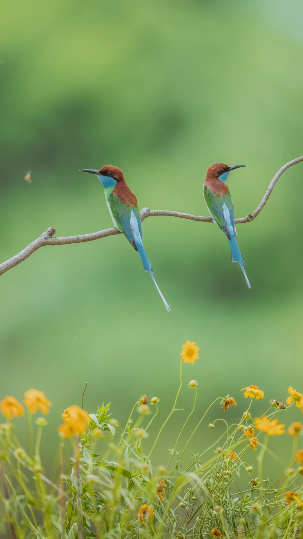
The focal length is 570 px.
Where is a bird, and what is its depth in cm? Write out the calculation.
Location: (124, 212)
Edge pixels: (104, 166), (168, 310)
Size in pixels = √((168 − 104)² + (310 − 166)²) = 158 px
Real size ≈ 25.5 cm
Depth = focal length × real size / size in pixels = 570 × 25.5 / 158 = 92.0 cm
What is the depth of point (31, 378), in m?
0.947
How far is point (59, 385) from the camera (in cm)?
94.9
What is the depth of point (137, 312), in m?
1.002
